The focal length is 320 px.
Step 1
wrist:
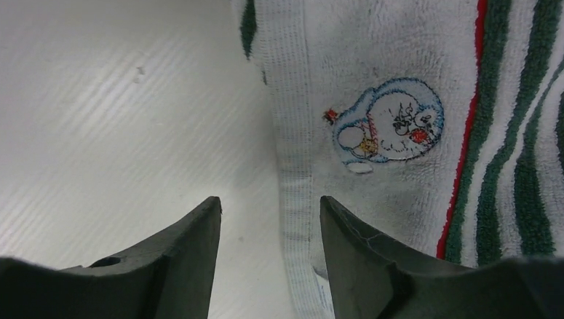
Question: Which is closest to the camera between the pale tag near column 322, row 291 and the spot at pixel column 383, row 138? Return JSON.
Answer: {"result": "spot at pixel column 383, row 138"}

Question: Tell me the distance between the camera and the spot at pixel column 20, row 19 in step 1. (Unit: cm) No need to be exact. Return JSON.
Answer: {"result_cm": 14}

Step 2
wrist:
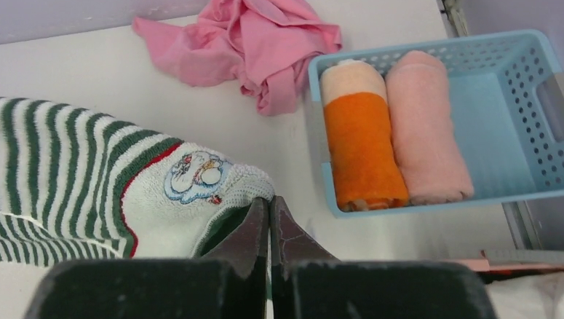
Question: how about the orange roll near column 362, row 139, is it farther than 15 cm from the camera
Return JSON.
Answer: {"result": true}

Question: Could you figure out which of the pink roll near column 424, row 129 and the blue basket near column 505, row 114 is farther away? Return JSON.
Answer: {"result": "blue basket"}

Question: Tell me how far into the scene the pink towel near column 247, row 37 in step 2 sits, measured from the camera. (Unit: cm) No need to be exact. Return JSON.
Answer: {"result_cm": 44}

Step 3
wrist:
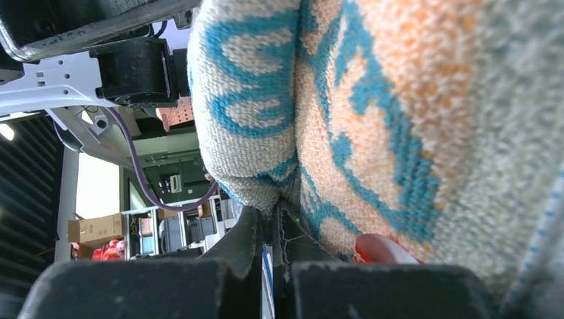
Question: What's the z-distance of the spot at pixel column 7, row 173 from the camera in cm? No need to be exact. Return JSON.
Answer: {"result_cm": 306}

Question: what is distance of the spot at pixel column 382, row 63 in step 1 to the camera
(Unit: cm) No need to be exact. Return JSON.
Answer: {"result_cm": 15}

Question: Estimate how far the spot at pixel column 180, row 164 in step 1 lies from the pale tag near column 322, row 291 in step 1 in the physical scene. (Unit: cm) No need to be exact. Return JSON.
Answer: {"result_cm": 12}

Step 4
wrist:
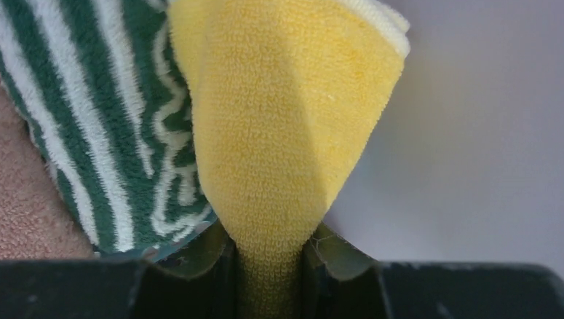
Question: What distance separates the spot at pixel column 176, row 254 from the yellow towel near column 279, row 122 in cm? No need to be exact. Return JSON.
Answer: {"result_cm": 5}

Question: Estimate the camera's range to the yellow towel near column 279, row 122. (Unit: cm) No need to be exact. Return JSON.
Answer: {"result_cm": 9}

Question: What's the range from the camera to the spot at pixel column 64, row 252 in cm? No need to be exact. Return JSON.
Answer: {"result_cm": 14}

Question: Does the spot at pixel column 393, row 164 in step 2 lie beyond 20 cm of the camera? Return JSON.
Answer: {"result": true}

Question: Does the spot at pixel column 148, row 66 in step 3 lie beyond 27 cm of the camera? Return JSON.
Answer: {"result": true}

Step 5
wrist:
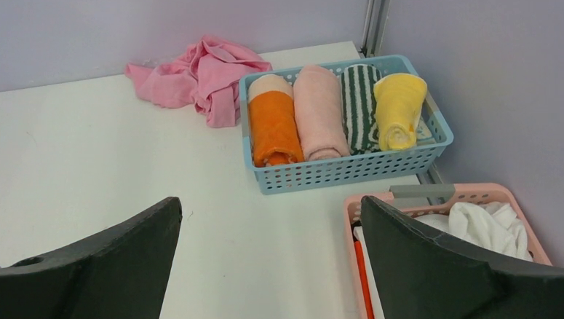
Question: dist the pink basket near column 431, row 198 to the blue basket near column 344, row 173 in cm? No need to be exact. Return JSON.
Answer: {"result_cm": 12}

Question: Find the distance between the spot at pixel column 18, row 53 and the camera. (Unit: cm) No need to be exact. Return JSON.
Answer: {"result_cm": 65}

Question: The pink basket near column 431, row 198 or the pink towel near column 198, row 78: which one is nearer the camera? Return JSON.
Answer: {"result": "pink basket"}

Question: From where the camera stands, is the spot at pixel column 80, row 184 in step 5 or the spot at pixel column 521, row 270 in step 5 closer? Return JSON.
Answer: {"result": "spot at pixel column 521, row 270 in step 5"}

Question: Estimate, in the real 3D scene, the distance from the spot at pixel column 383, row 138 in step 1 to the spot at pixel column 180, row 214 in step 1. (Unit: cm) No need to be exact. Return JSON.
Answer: {"result_cm": 12}

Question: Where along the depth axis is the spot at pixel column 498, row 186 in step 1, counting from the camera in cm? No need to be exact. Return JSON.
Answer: {"result_cm": 17}

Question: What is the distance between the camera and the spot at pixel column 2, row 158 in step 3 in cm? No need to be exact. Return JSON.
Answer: {"result_cm": 303}

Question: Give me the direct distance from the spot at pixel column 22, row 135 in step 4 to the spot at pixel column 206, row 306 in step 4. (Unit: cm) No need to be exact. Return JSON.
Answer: {"result_cm": 11}

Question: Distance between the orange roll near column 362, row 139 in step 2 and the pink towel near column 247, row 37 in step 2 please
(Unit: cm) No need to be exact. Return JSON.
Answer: {"result_cm": 22}

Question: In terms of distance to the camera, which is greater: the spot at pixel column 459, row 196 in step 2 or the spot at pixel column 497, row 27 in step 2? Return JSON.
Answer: {"result": "spot at pixel column 497, row 27 in step 2"}

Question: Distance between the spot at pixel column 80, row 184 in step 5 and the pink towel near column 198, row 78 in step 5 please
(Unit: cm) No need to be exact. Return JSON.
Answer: {"result_cm": 28}

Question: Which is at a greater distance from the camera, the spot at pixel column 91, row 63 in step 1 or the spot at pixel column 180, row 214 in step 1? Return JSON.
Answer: {"result": "spot at pixel column 180, row 214 in step 1"}

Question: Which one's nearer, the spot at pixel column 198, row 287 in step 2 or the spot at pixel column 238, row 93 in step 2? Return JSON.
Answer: {"result": "spot at pixel column 198, row 287 in step 2"}

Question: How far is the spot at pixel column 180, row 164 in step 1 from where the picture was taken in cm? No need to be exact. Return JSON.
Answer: {"result_cm": 17}

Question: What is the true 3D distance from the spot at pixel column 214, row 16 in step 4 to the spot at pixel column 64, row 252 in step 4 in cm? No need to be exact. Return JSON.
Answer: {"result_cm": 12}

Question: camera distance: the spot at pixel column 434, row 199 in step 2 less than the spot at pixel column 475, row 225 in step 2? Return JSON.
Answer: {"result": true}

